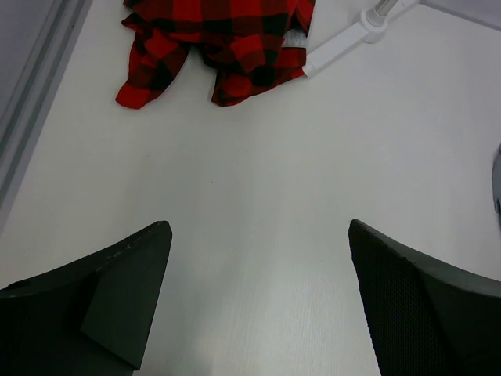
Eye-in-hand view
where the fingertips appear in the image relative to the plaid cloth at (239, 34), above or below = below
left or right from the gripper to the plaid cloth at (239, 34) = left
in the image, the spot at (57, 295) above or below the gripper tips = below
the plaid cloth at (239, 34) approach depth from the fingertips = 32.6 cm
